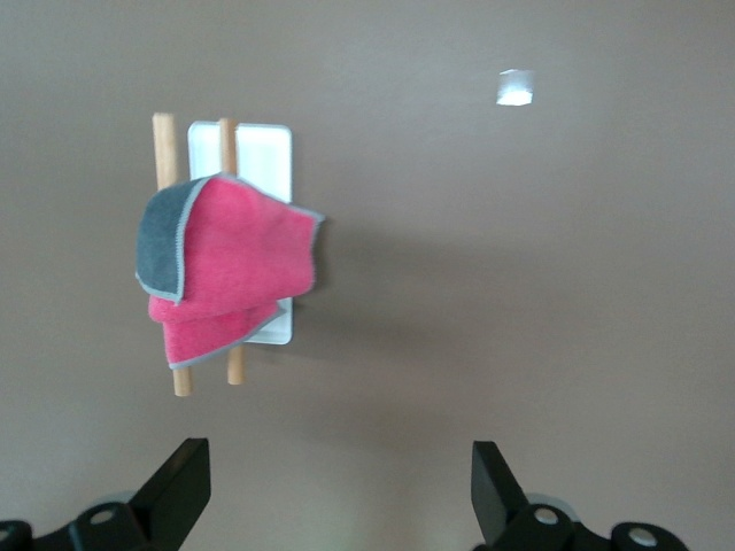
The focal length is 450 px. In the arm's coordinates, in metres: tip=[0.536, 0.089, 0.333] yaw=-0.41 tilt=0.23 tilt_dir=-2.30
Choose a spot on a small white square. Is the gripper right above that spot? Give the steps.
Small white square: pixel (517, 83)
Where the gripper would land: (383, 245)
Offset right in the image ≈ 0.131 m
Offset up in the image ≈ 0.160 m
Image right, in the arm's axes = (cos(yaw), sin(yaw)) = (cos(-0.41), sin(-0.41)) = (0.917, -0.399)
Image up, in the arm's axes = (-sin(yaw), cos(yaw)) = (0.399, 0.917)
Move = offset right × image right + offset up × image up = 0.131 × (0.917, -0.399) + 0.160 × (0.399, 0.917) = (0.184, 0.094) m
Target = tip + move = (0.536, 0.089) + (0.184, 0.094) = (0.720, 0.183) m
Length of the move = √(0.184² + 0.094²) = 0.207 m
Lined up (within 0.02 m)? 0.207 ≥ 0.02, so no
